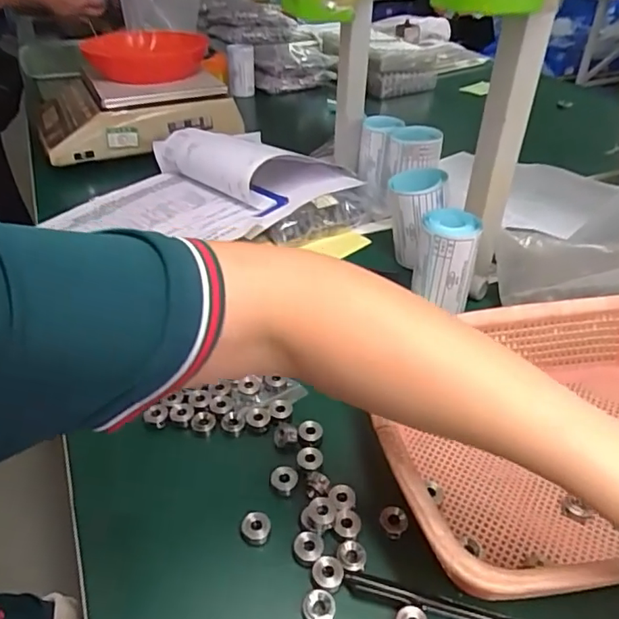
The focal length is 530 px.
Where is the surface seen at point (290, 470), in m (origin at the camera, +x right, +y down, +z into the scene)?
(-0.014, 0.120, 0.391)

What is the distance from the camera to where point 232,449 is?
0.42m

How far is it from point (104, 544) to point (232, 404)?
14.0 cm

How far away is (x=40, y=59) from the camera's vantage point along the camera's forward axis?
1.23 m

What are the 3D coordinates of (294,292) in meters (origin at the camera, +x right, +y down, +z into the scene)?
(-0.008, -0.008, 0.261)

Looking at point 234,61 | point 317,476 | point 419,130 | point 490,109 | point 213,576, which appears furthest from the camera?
point 234,61

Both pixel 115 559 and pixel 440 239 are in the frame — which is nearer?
pixel 115 559

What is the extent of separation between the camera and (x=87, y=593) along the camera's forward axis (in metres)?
0.33

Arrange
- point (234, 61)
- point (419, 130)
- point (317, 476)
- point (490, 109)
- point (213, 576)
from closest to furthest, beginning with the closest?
point (213, 576) → point (317, 476) → point (490, 109) → point (419, 130) → point (234, 61)

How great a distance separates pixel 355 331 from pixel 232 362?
2.58 inches

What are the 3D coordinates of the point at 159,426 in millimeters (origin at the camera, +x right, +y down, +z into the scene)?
(-122, 95, 427)

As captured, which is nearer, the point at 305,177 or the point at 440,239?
the point at 440,239

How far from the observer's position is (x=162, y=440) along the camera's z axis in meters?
0.42

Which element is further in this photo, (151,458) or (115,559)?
(151,458)

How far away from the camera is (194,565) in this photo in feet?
1.14

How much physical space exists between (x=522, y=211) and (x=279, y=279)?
0.64m

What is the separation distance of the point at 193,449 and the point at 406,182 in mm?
357

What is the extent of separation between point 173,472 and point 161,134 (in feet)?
2.00

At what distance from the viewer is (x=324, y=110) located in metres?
1.15

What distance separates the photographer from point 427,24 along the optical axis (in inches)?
63.27

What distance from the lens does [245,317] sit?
0.26 meters

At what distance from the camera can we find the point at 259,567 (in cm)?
34.7
